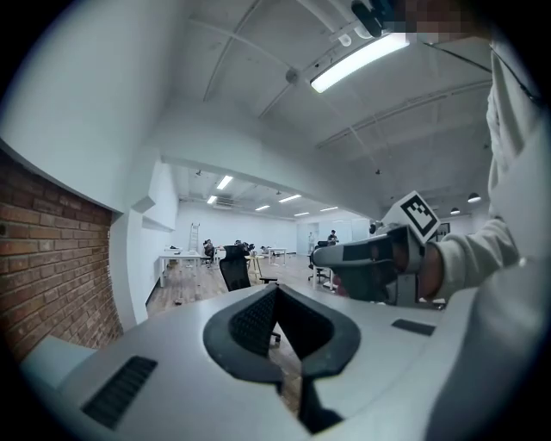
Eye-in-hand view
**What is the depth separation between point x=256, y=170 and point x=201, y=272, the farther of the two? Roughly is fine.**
2.1 metres

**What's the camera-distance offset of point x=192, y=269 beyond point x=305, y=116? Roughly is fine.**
2.3 metres

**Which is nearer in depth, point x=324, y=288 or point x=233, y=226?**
Point x=324, y=288

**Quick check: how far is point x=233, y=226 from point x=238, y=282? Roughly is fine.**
5.3 metres

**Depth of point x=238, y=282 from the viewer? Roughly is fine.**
1.5 metres

